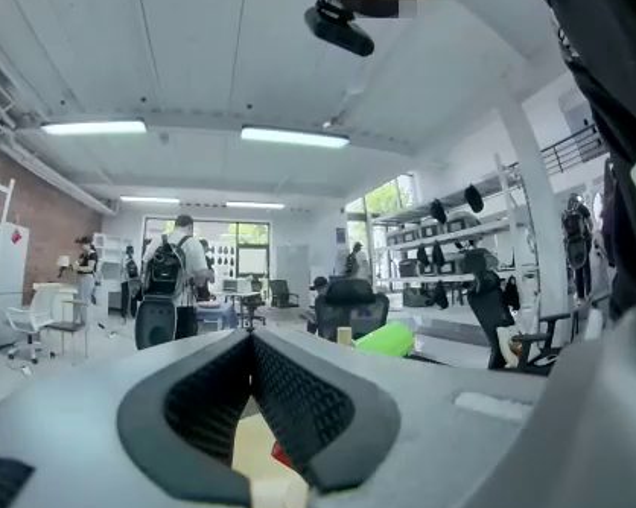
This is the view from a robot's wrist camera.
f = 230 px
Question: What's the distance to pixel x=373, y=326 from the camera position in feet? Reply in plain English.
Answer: Depth: 5.4 feet.

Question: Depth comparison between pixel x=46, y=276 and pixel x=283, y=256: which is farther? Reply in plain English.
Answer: Probably pixel x=283, y=256.

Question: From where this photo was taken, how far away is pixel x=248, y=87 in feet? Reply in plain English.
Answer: Maybe 6.0 feet.

